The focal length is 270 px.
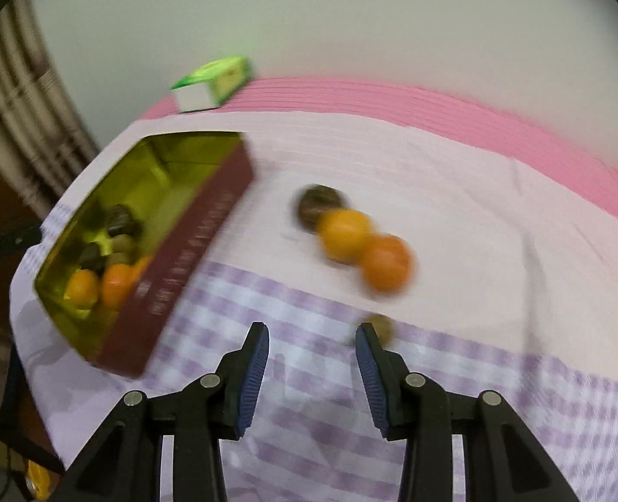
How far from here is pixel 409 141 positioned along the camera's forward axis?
0.272 m

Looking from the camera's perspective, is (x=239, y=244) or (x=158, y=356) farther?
(x=239, y=244)

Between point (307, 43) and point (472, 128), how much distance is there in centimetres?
30.2

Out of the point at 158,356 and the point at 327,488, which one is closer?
the point at 327,488

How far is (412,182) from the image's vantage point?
23.3 cm

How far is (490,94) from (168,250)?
0.485m

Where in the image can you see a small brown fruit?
[382, 327]

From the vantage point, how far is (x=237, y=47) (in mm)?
393

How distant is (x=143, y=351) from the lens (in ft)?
0.520

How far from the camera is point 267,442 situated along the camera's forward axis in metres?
0.129

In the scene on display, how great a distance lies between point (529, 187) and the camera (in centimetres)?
21.9

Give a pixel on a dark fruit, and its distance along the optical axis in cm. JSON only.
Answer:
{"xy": [317, 203], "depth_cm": 20.3}

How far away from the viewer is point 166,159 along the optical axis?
0.991 feet

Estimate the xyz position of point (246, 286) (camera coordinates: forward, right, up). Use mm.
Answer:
(192, -47, -26)

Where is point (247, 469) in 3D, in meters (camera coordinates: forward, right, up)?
(0.119, -0.038, -0.133)

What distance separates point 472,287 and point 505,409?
0.438 ft

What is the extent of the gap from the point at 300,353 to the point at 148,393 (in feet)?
0.398

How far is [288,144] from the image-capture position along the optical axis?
0.289 m
